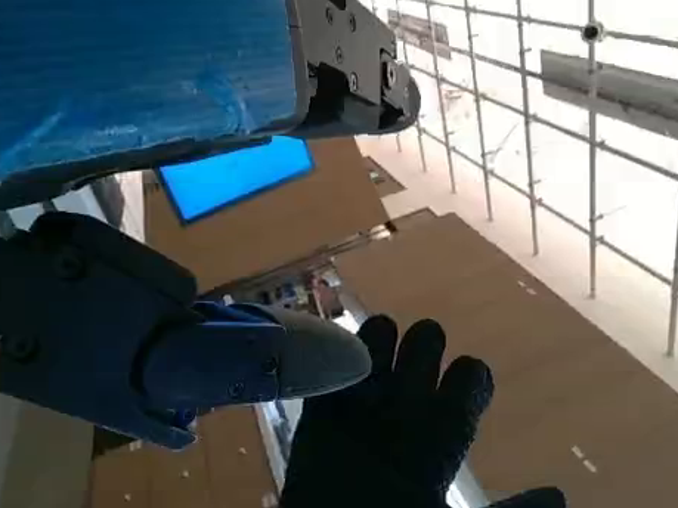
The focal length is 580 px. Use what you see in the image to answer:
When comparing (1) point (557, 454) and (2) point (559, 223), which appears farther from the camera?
(2) point (559, 223)

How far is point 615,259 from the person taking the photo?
3.187 metres

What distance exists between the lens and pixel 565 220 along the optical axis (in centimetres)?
340.9

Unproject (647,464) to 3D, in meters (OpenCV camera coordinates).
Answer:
(1.059, 0.722, 2.061)

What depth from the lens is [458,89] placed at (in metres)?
3.945

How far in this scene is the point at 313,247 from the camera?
383.4cm

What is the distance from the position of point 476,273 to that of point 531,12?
1364 millimetres

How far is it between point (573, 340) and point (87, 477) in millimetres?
2200

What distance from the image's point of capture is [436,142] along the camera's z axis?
4549 mm

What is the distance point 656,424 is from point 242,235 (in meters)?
2.497

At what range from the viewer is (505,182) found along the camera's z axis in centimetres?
375.2

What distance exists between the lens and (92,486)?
236.4 centimetres

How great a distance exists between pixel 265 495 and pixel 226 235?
1.892 m

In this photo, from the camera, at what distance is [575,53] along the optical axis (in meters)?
2.777

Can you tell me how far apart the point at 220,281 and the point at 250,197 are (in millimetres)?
2386

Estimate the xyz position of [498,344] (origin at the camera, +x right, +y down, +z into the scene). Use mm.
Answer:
(714, 406, 2657)

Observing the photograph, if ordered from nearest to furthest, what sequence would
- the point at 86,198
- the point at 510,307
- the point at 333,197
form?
the point at 86,198 → the point at 510,307 → the point at 333,197

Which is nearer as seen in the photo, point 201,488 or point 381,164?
point 201,488

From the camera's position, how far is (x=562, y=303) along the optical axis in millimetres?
2796

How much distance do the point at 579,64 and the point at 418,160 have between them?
7.026 ft

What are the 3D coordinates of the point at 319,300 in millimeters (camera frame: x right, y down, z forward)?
(-117, 275, 3473)

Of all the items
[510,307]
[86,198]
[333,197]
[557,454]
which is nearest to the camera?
[86,198]
